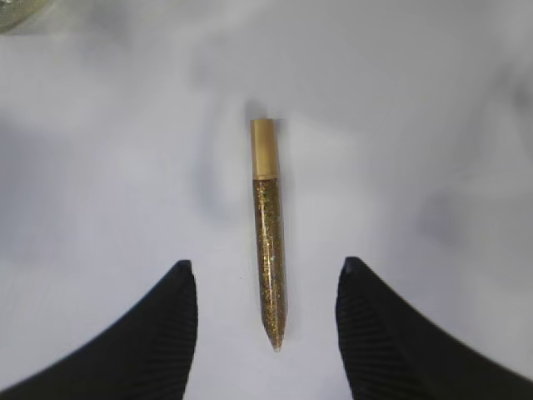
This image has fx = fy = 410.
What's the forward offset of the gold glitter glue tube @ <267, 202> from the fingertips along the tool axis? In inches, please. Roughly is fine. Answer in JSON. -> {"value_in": 4}
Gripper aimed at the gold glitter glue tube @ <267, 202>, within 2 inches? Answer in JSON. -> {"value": true}
